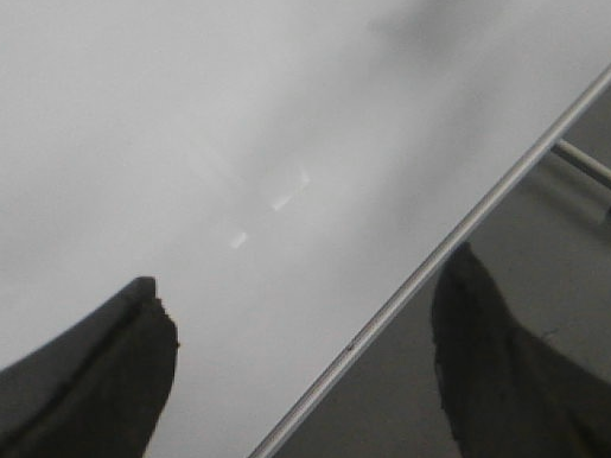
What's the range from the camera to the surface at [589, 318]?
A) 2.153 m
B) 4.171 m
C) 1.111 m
C) 1.111 m
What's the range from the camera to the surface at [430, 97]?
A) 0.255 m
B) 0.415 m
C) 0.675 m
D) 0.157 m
B) 0.415 m
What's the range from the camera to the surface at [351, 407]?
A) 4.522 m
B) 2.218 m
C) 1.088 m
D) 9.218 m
C) 1.088 m
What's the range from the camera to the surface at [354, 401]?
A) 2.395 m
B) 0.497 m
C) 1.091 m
C) 1.091 m
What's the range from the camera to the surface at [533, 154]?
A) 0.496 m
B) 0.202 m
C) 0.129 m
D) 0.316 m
A) 0.496 m
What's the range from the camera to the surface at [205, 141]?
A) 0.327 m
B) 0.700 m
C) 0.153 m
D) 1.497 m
A) 0.327 m
